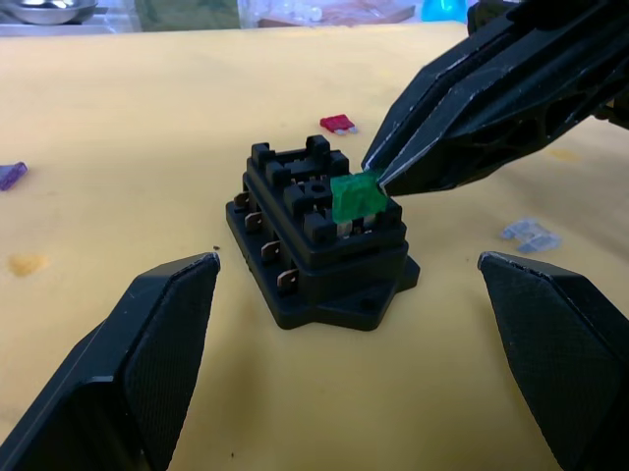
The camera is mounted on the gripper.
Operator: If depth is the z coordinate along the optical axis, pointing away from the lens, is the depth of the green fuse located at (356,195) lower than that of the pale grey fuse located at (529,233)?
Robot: yes
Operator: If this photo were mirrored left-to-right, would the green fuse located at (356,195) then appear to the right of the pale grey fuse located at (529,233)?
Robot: yes
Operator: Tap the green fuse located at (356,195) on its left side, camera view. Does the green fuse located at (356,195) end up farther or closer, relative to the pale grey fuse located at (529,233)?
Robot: closer
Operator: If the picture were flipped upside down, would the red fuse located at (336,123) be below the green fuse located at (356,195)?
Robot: yes
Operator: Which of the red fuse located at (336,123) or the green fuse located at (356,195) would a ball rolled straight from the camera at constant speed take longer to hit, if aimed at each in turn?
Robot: the red fuse
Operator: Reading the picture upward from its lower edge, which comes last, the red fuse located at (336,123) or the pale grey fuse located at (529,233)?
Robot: the red fuse
